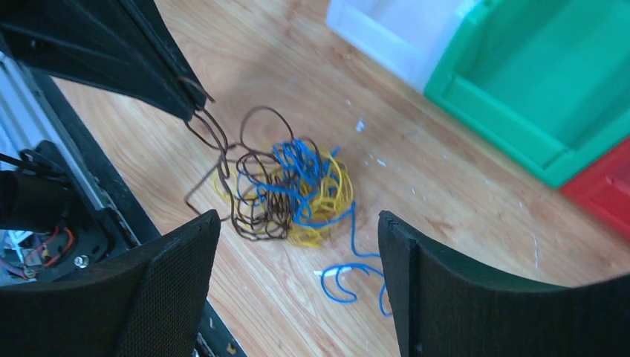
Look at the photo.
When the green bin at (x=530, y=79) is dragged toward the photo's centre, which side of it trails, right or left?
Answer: right
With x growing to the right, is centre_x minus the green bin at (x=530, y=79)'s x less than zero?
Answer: yes
